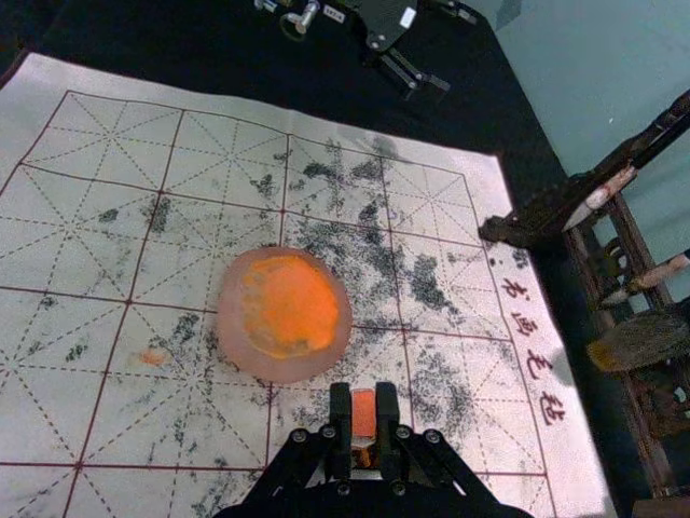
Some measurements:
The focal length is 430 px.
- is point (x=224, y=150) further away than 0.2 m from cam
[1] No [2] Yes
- [2] Yes
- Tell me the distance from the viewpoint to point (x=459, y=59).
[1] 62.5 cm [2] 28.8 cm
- [1] 62.5 cm
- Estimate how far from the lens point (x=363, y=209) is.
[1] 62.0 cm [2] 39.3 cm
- [2] 39.3 cm
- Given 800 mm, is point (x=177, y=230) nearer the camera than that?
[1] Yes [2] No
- [1] Yes
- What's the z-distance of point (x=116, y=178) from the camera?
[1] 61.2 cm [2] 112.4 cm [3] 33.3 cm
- [3] 33.3 cm
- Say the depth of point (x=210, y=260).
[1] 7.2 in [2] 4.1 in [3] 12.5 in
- [3] 12.5 in
